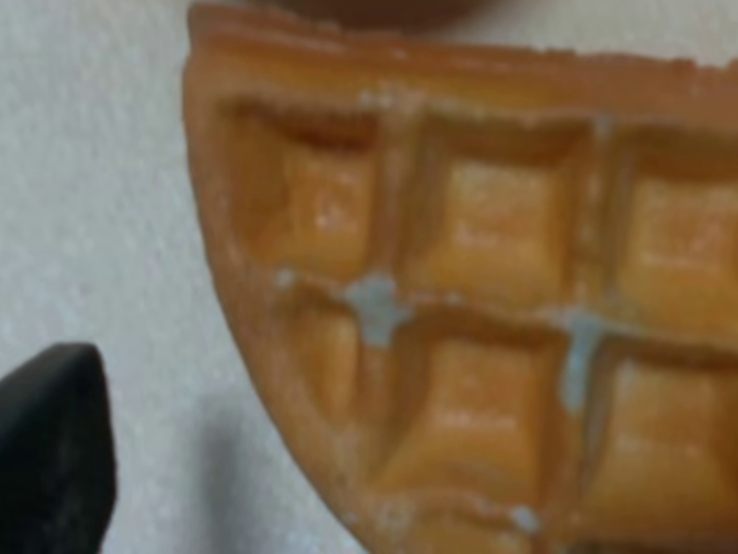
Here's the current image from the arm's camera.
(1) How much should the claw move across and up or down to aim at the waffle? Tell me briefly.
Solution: 0.3 centimeters right and 1.6 centimeters up, roughly.
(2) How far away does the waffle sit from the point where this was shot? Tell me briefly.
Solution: That's 11.4 centimeters.
